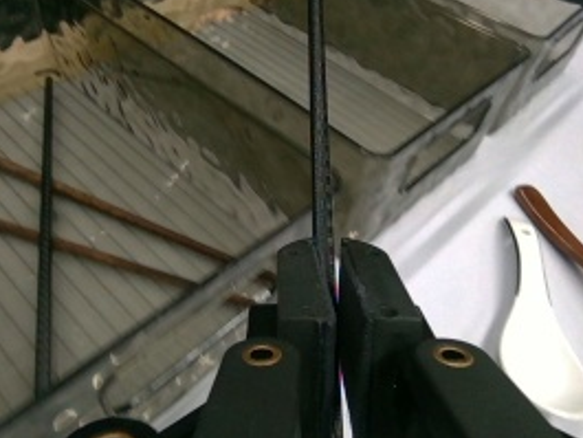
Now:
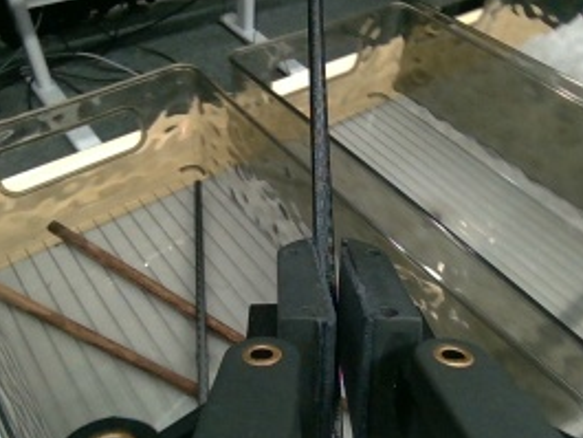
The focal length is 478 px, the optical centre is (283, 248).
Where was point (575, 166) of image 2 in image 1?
[393, 46]
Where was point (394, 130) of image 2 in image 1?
[246, 35]
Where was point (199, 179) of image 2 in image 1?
[50, 77]
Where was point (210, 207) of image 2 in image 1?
[61, 100]
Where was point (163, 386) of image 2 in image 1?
[10, 238]
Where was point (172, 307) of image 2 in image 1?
[21, 178]
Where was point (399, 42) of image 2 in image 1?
out of view
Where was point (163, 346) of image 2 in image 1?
[11, 207]
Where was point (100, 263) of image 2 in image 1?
out of view
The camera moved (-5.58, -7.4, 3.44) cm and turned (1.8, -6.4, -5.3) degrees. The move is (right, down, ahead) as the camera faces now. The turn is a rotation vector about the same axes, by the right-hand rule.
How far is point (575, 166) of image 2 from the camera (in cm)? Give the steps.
Match in image 1: (393, 46)
Lens distortion: small
Without the rotation = (393, 46) rotated by (-1.8, 6.4, 5.3) degrees = (467, 70)
Disparity in x = 467 - 575 = -108 px
Pixels from centre = 467 - 283 = 184 px
Depth = (focal length * move right - pixels from centre * move ahead) / disparity = (478 * (-5.58) - 184 * 3.44) / (-108) = (-2667.24 - 632.96) / (-108) = -3300.2 / (-108) = 30.6 cm
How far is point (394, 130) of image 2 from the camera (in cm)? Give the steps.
Match in image 1: (246, 35)
Lens distortion: small
Without the rotation = (246, 35) rotated by (-1.8, 6.4, 5.3) degrees = (318, 53)
Disparity in y = 53 - 130 = -77 px
Pixels from centre = 53 - 248 = -195 px
Depth = (focal length * move down - pixels from centre * move ahead) / disparity = (478 * (-7.4) - (-195) * 3.44) / (-77) = (-3537.2 - (-670.8)) / (-77) = -2866.4 / (-77) = 37.2 cm
